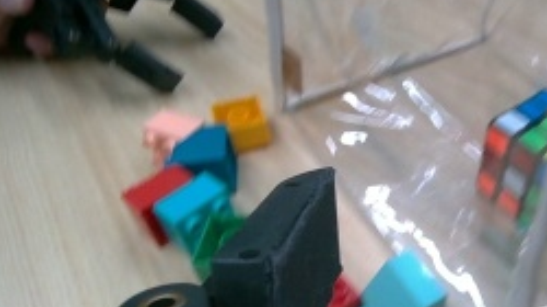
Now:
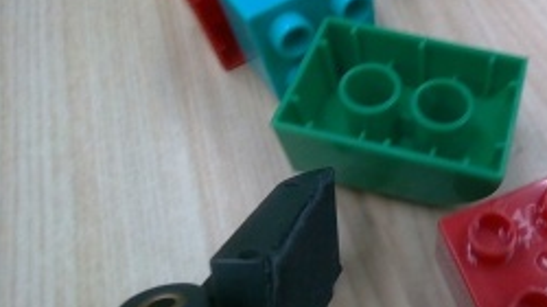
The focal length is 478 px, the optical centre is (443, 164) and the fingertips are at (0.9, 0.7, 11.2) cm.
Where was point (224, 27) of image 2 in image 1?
[160, 229]
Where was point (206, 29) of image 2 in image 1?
[153, 232]
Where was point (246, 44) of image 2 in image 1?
[171, 235]
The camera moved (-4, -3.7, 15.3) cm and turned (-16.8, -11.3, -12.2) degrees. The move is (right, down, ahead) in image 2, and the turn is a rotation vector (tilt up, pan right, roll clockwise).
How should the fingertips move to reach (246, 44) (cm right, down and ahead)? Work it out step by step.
Match in image 1: (171, 235)
Lens distortion: too large to triangulate
Estimated depth: about 11.7 cm
Right of the camera = (x - centre x) * depth / focal length = (246 - 443) * 11.7 / 478 = -4.8 cm
Down from the camera = (y - centre y) * depth / focal length = (44 - 164) * 11.7 / 478 = -2.9 cm
From the fingertips = (right, down, depth) - fingertips = (-4.8, -2.9, 11.7) - (0.9, 0.7, 11.2) = (-5.7, -3.6, 0.5) cm
Between the fingers? no
